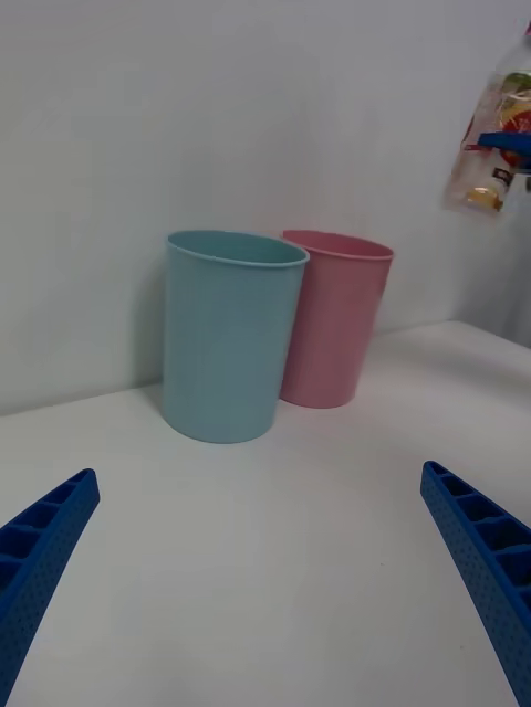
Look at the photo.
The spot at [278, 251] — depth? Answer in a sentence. The distance between the lens and the spot at [278, 251] is 55.2 cm.
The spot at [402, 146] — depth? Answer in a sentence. The distance between the lens and the spot at [402, 146] is 73.8 cm.
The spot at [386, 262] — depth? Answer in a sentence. The distance between the lens and the spot at [386, 262] is 54.5 cm.
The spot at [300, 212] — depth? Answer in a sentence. The distance between the lens and the spot at [300, 212] is 66.0 cm.
